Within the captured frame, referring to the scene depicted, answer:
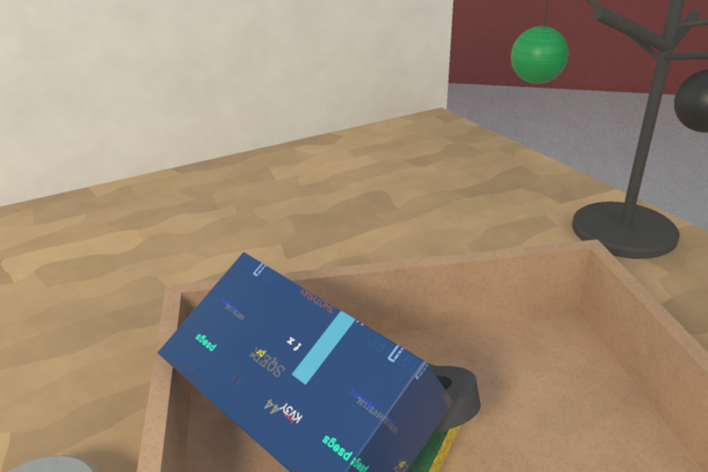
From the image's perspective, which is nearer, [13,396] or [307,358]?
[307,358]

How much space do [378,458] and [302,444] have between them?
0.147 ft

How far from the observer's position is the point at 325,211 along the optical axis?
81.4 cm

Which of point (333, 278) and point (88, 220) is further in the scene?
point (88, 220)

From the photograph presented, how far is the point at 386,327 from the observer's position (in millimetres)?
592

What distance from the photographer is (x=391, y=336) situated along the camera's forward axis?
59.3cm

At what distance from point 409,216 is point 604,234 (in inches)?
9.09

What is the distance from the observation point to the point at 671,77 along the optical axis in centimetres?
322.0

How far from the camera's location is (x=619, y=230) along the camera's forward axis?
73.3 cm

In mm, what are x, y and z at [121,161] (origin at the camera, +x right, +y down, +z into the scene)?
(-331, -105, 897)

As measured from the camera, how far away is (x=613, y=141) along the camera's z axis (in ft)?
8.97

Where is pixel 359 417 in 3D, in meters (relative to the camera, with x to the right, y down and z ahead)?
(0.003, 0.103, 0.359)

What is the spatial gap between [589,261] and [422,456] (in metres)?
0.27

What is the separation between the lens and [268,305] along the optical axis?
1.418 feet

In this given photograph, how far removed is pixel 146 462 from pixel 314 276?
8.56 inches

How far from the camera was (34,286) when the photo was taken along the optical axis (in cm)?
67.8

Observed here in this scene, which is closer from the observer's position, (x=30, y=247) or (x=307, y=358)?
(x=307, y=358)
